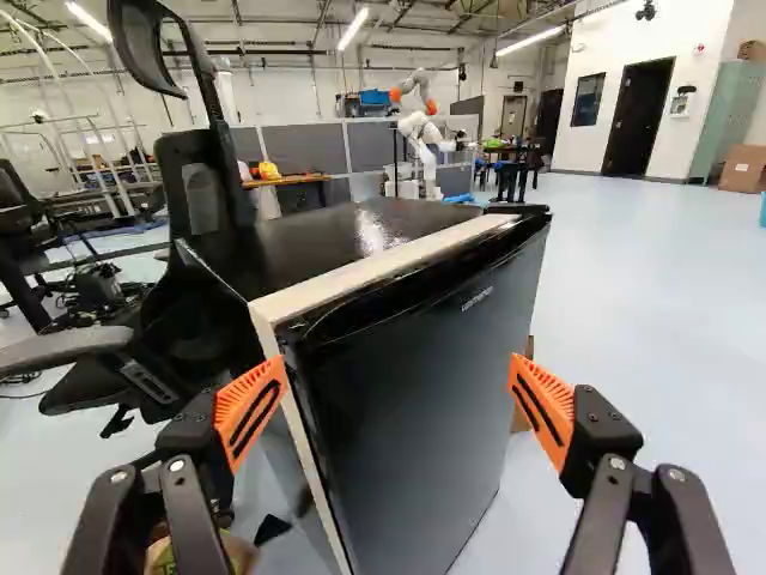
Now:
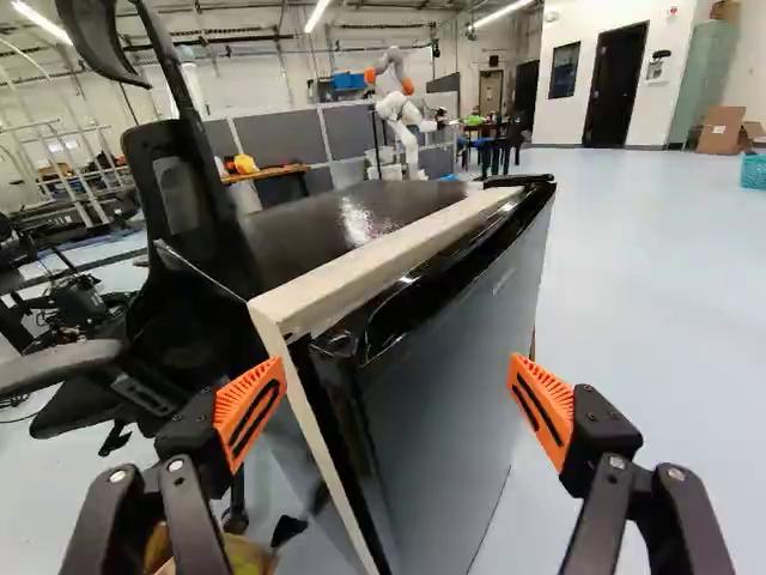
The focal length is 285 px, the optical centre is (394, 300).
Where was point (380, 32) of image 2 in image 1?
[409, 53]
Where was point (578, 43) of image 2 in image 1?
[603, 74]
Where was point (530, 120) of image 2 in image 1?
[551, 146]
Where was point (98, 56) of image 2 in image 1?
[141, 69]
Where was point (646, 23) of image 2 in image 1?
[673, 58]
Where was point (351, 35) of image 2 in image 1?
[381, 54]
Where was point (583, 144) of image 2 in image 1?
[602, 172]
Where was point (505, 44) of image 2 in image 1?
[531, 71]
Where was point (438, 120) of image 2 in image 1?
[458, 141]
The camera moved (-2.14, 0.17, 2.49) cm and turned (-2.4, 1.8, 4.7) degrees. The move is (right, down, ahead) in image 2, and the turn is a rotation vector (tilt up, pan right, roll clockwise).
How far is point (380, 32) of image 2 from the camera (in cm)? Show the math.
Same point in image 1: (409, 53)
Lens distortion: small
Without the rotation = (409, 53) rotated by (2.4, -1.8, -4.7) degrees = (379, 31)
Shift in x = 379 - 380 = -1 px, too small to triangulate
Depth by eye ≈ 586.4 cm
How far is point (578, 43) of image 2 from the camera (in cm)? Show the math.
Same point in image 1: (603, 74)
Lens distortion: too large to triangulate
Depth by eye ≈ 553.2 cm
